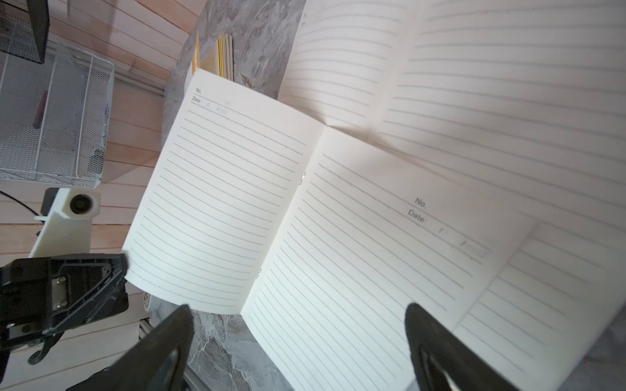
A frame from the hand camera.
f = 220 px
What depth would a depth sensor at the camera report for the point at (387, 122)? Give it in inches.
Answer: 6.7
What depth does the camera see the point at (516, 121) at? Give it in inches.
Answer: 4.6
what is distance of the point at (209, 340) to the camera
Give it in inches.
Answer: 13.8
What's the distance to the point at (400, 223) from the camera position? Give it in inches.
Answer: 6.2
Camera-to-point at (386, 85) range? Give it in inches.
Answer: 6.8
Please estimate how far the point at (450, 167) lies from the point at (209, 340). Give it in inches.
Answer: 15.7
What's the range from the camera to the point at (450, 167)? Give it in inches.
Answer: 5.4
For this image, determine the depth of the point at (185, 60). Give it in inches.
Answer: 23.8
